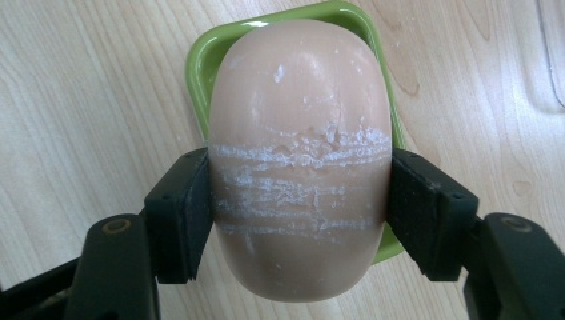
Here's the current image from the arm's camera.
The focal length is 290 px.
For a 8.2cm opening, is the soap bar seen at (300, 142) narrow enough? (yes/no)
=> yes
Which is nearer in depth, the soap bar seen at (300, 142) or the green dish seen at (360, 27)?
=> the soap bar
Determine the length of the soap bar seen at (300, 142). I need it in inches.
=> about 3.1in
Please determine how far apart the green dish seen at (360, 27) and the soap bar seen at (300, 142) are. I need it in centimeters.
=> about 9.4cm
